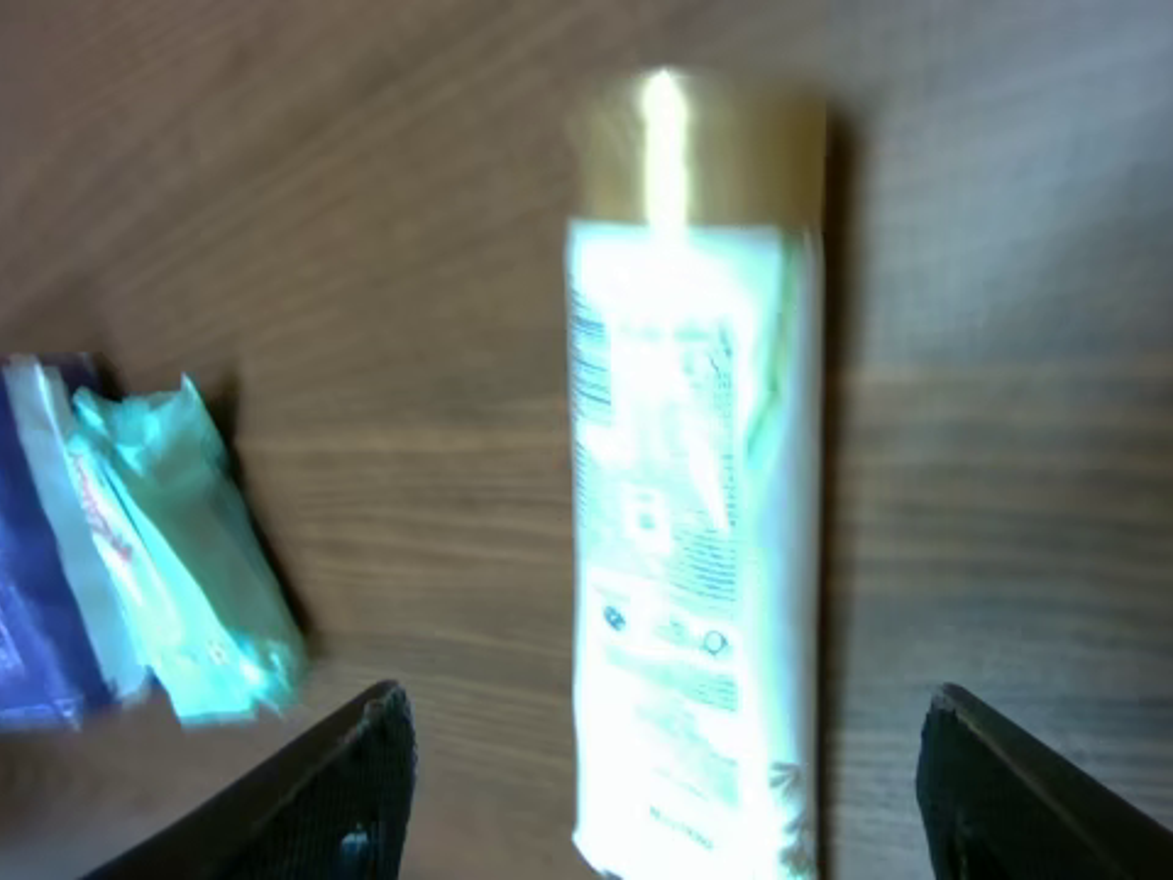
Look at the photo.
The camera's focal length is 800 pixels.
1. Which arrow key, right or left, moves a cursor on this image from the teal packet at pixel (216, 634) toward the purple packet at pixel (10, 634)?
Left.
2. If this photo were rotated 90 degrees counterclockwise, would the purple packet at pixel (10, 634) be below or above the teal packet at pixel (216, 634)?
Below.
